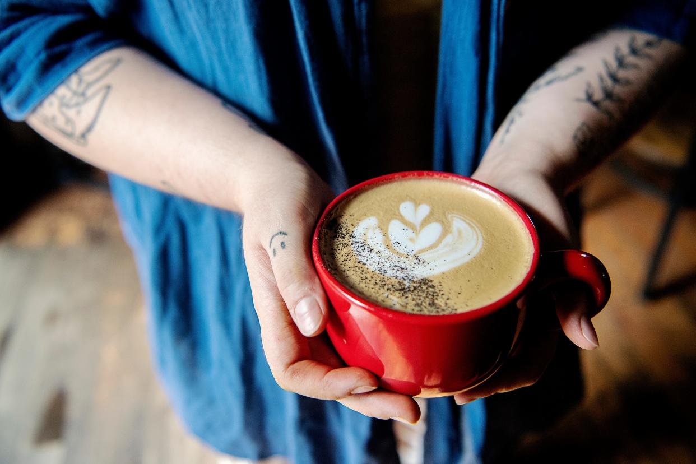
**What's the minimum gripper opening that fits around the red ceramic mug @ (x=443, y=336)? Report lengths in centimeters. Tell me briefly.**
It's about 10.9 centimeters across.

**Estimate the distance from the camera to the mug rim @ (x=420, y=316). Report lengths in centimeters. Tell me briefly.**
Roughly 32.6 centimeters from the viewpoint.

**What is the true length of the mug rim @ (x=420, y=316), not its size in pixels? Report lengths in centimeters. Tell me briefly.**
Roughly 10.8 centimeters at its longest.

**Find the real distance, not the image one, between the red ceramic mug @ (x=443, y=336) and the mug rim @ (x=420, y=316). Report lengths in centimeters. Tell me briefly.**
Around 1.5 centimeters, point to point.

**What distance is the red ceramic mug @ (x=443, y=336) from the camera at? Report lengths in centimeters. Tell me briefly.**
About 33.1 centimeters.

